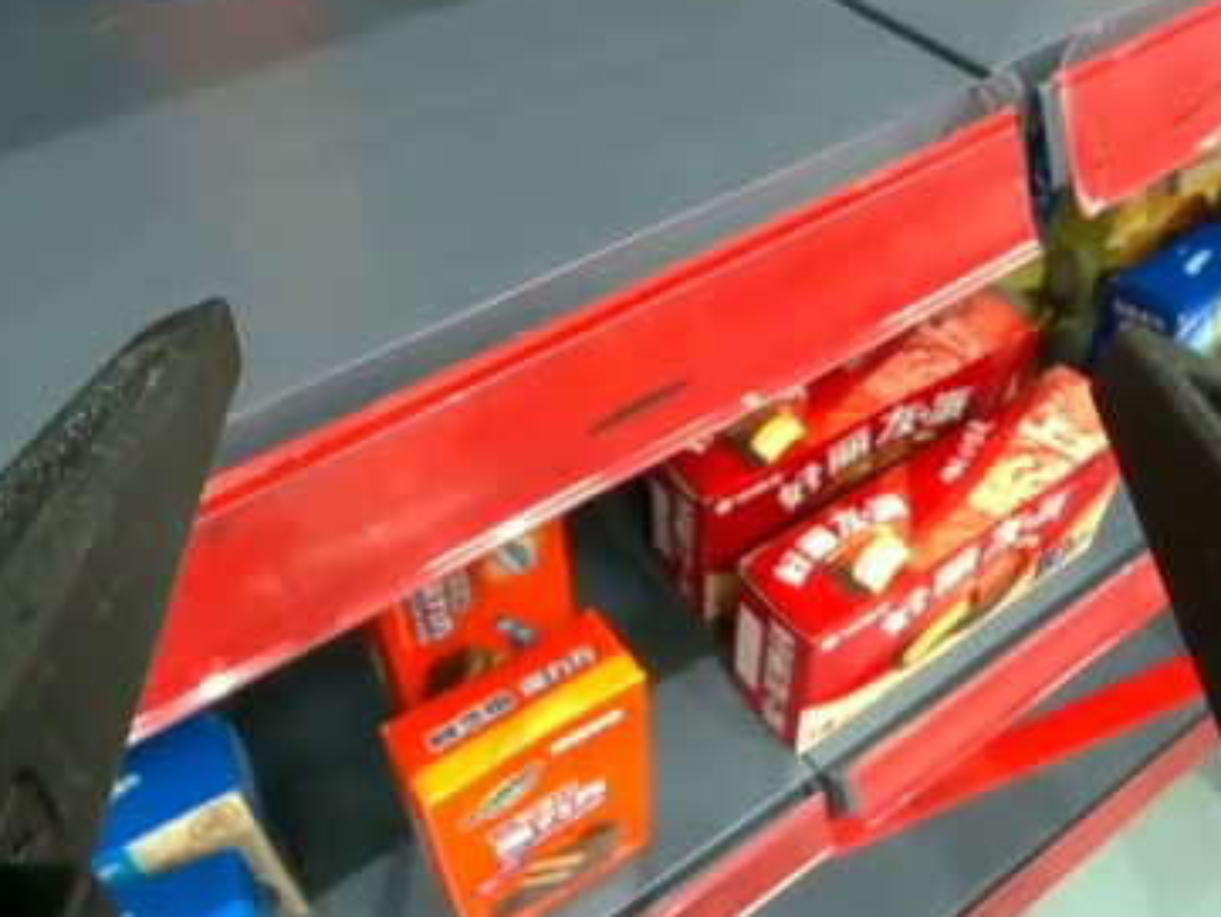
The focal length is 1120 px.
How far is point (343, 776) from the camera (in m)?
0.59
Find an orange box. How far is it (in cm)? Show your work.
Location: (522, 749)
Edge pixels: (423, 843), (645, 721)
Apparent span = sqrt((645 - 423)^2 + (843 - 721)^2) = 253 px
Real span ≈ 10.1 cm
Depth = focal length * real span / apparent span = 1120 * 10.1 / 253 = 44.7 cm
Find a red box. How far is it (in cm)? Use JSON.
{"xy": [935, 546], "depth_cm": 54.4}
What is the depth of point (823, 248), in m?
0.26
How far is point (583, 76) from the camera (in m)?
0.29
